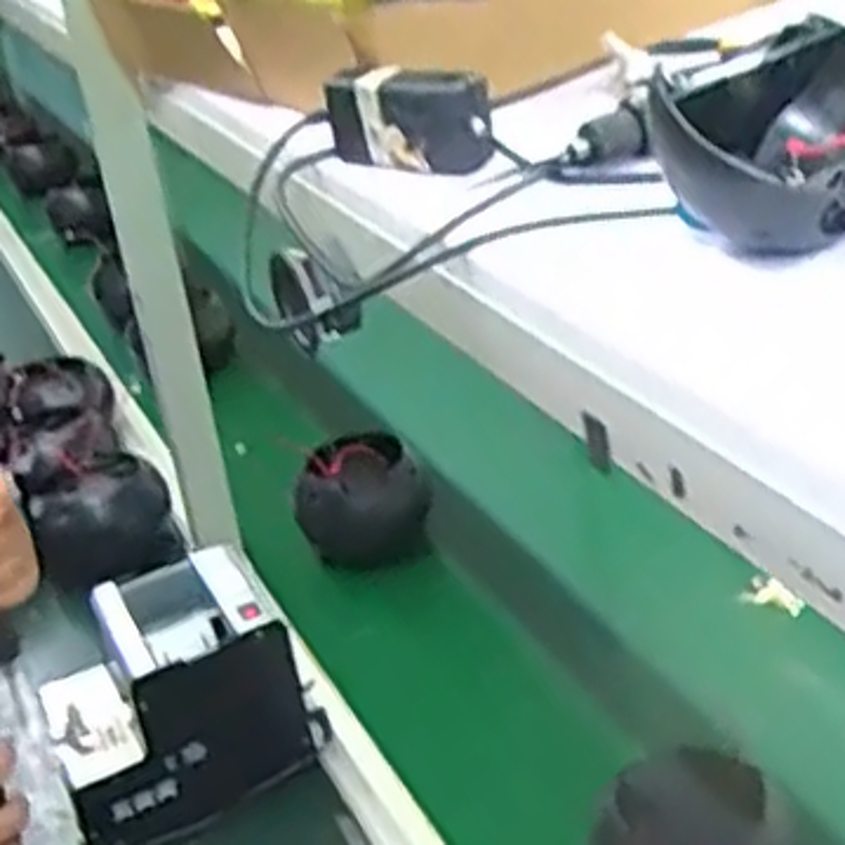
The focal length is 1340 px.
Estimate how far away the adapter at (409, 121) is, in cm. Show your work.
Endpoints: (326, 114), (492, 126)
True size ≈ 9.3 cm
Size in the image = √((492 - 326)² + (126 - 114)²) = 166 px
Distance = focal length × true size / size in the image = 1340 × 9.3 / 166 = 75.1 cm
